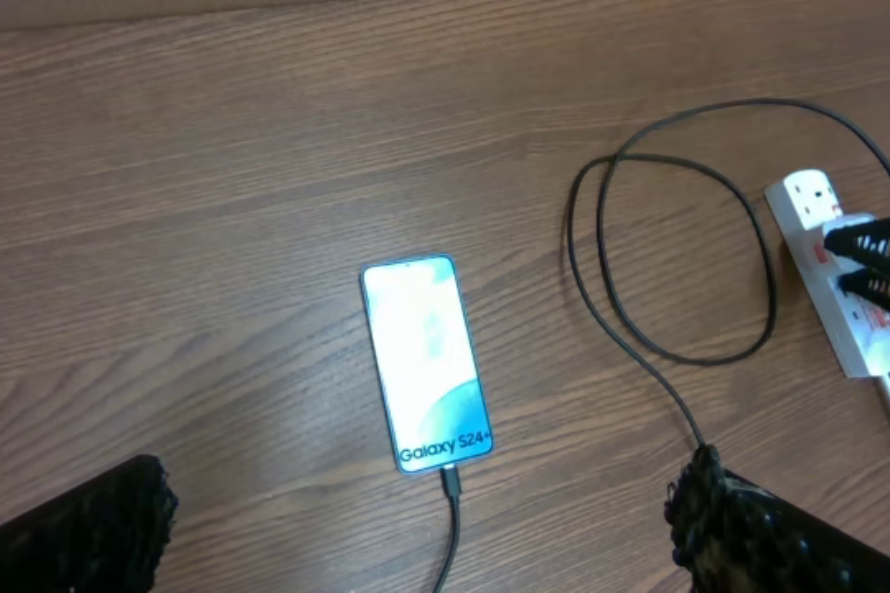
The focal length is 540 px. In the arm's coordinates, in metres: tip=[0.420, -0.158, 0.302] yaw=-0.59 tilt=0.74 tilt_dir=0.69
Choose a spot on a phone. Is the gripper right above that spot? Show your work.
Phone: pixel (414, 298)
Spot straight below the gripper: (318, 443)
Offset right in the picture: about 0.066 m
Offset up in the picture: about 0.109 m
Picture right, in the arm's axes = (cos(yaw), sin(yaw)) = (cos(-0.59), sin(-0.59)) = (0.831, -0.556)
Picture up, in the arm's axes = (-sin(yaw), cos(yaw)) = (0.556, 0.831)
Move = offset right * picture right + offset up * picture up = 0.066 * (0.831, -0.556) + 0.109 * (0.556, 0.831) = (0.115, 0.054) m
New position = tip + move = (0.420, -0.158) + (0.115, 0.054) = (0.535, -0.104) m
Length of the move = sqrt(0.115^2 + 0.054^2) = 0.127 m
Lined up (within 0.02 m)? 0.127 >= 0.02, so no
